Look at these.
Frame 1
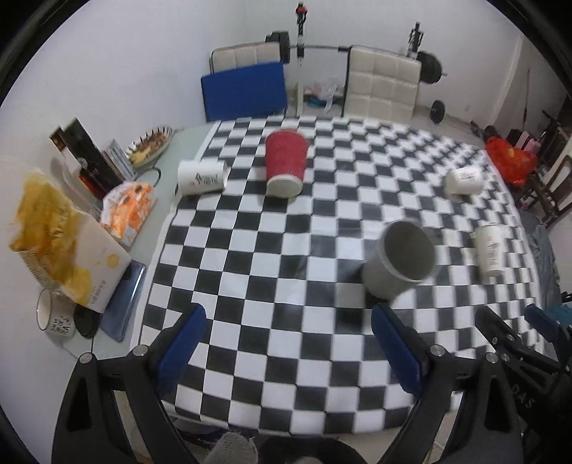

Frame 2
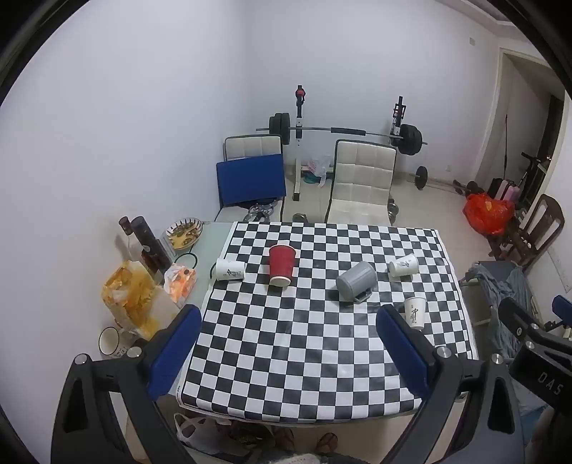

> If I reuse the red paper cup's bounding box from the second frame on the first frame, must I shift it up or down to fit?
up
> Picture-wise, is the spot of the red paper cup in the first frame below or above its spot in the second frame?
above
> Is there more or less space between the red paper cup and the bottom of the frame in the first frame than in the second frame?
more
